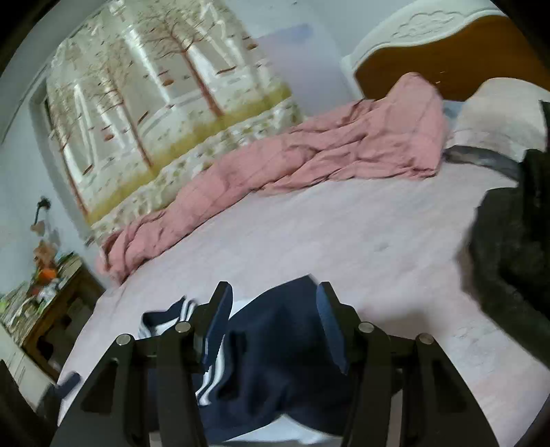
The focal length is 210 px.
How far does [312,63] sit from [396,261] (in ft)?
4.363

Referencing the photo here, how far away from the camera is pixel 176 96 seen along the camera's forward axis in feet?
2.842

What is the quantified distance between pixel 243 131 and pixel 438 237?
1.064m

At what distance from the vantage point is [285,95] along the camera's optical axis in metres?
1.043

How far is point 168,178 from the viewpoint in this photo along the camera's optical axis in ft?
3.407

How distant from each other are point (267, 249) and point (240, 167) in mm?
496

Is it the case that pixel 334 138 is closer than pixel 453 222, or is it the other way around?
pixel 453 222

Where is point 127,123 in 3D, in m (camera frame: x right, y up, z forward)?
(-0.914, 0.668, 0.958)

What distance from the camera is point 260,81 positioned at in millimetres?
974

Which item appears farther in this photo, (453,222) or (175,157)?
(175,157)

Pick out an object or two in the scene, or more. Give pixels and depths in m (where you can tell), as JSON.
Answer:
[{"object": "rumpled pink quilt", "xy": [309, 162], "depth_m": 0.643}, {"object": "cluttered wooden desk", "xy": [52, 309]}, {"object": "bed", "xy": [361, 241], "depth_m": 0.344}, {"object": "tree-print curtain", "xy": [155, 103], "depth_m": 0.851}]

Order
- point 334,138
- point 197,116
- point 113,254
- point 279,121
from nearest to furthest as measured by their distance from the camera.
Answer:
point 334,138 < point 113,254 < point 197,116 < point 279,121

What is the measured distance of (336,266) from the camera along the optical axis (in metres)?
0.328

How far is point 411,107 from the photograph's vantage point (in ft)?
1.297

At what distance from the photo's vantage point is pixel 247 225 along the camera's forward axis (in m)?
0.654

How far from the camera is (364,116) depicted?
542 millimetres

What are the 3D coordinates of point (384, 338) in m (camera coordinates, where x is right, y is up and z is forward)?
(0.043, -0.042, 0.066)

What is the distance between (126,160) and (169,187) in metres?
0.381
